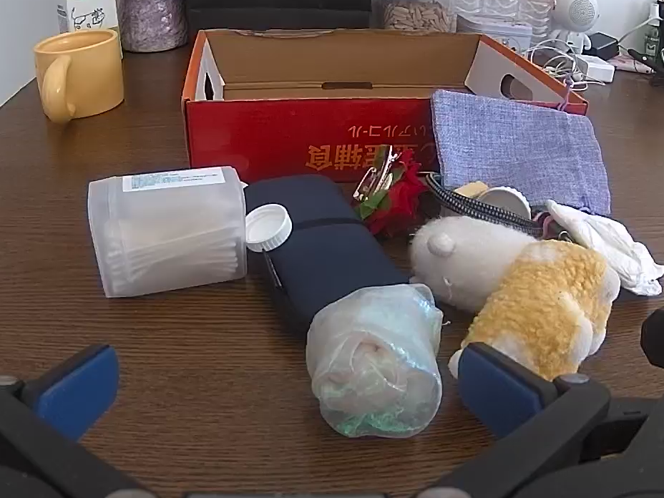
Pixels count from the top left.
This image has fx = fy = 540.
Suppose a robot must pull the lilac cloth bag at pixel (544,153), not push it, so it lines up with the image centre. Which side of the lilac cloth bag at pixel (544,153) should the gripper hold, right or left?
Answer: left
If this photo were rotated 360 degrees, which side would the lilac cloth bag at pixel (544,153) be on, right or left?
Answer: right
